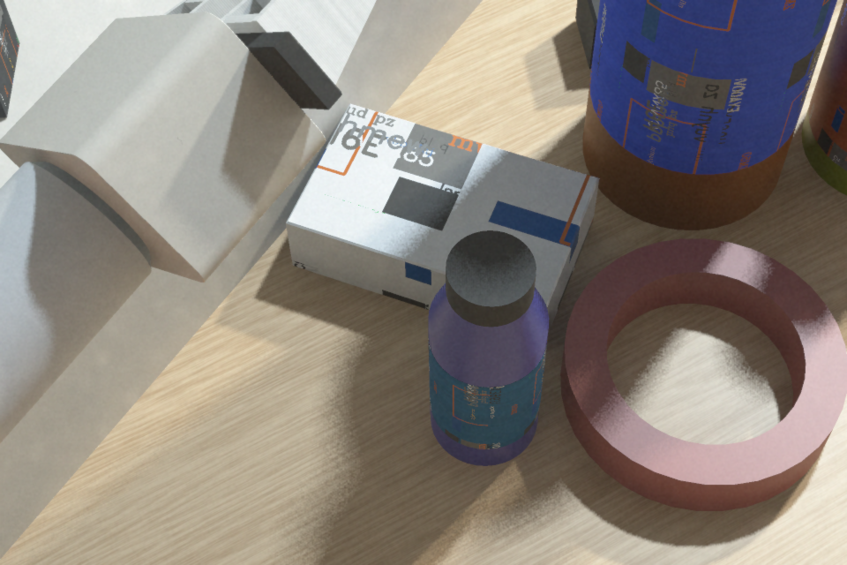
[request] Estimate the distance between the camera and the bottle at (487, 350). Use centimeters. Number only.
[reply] 48.8
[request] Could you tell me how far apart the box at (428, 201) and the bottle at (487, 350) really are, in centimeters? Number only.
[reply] 11.3
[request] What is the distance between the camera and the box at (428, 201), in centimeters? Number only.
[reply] 58.4
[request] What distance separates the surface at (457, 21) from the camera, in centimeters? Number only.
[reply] 67.2
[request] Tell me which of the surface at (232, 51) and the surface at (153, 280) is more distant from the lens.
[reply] surface at (153, 280)
